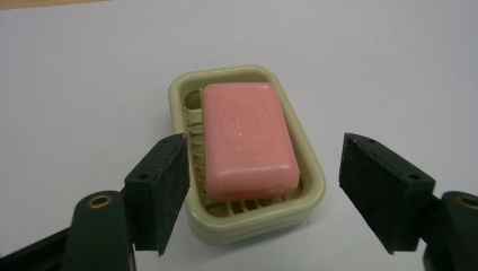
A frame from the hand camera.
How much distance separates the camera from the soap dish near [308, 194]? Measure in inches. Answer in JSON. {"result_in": 5.6}
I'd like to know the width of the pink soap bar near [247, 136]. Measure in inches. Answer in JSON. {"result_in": 2.1}
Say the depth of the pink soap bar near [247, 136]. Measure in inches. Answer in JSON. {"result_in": 5.8}
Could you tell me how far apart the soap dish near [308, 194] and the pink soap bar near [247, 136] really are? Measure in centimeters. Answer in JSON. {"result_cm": 4.9}
